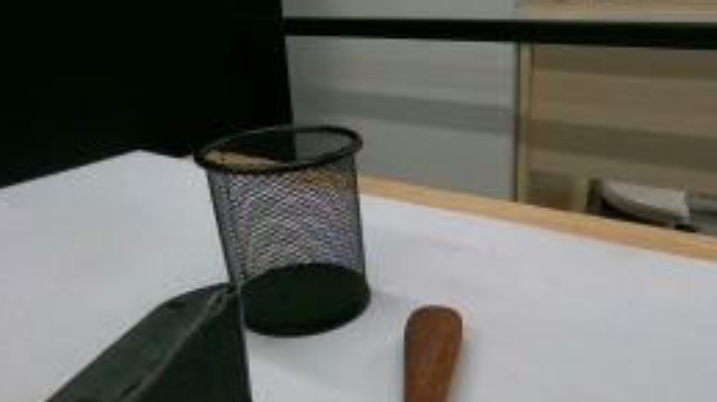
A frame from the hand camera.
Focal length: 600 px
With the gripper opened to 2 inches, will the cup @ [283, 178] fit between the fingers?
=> No.
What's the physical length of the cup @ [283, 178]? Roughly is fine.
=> 5 inches.
